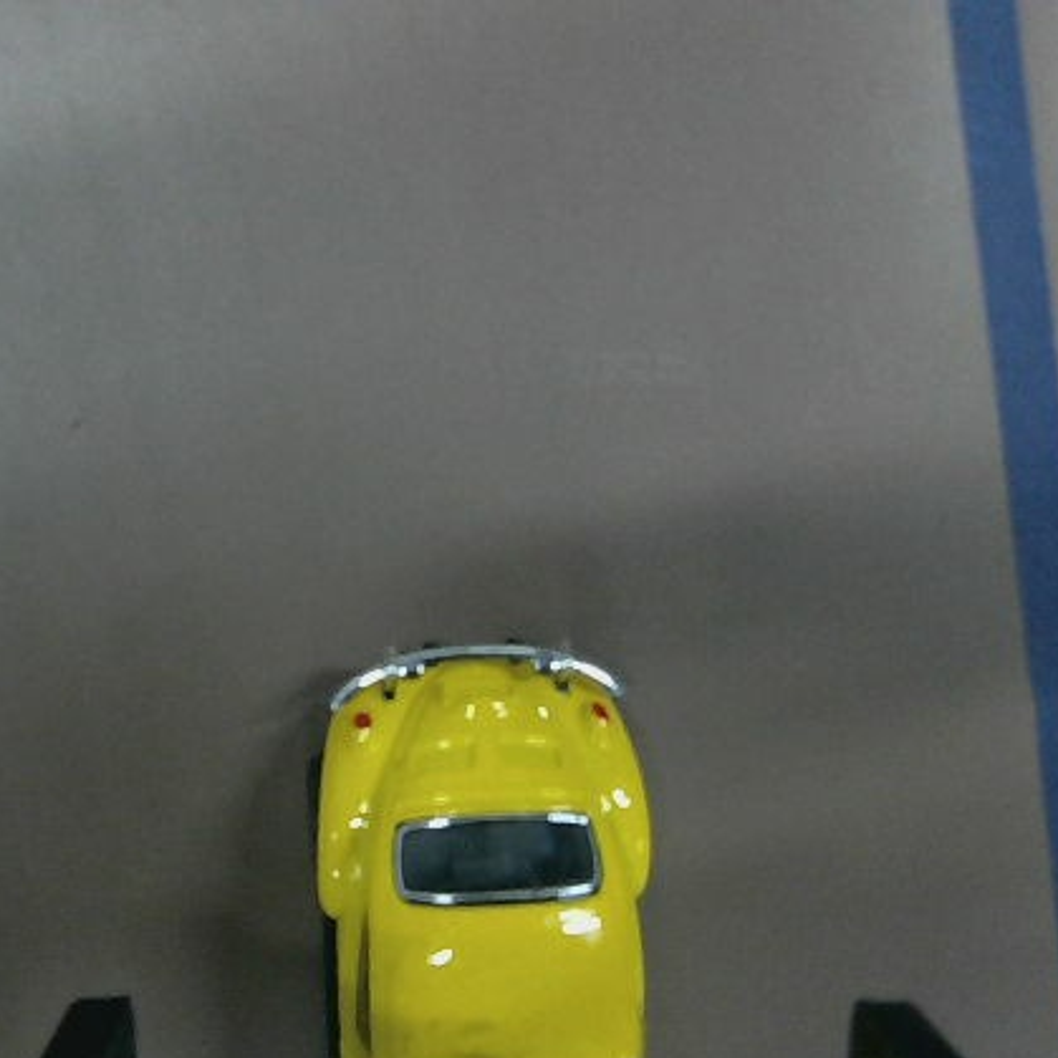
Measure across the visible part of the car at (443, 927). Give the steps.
Real size ≈ 4.1 cm
Edge pixels: (329, 927), (640, 927)
Apparent size = 640 − 329 = 311 px
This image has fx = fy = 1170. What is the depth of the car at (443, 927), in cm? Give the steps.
Depth = focal length × real size / apparent size = 1170 × 4.1 / 311 = 15.4 cm
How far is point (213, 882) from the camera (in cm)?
18.4
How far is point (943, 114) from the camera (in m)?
0.171
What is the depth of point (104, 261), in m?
0.168
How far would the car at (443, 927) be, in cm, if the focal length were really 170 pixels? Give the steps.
Depth = focal length × real size / apparent size = 170 × 4.1 / 311 = 2.2 cm
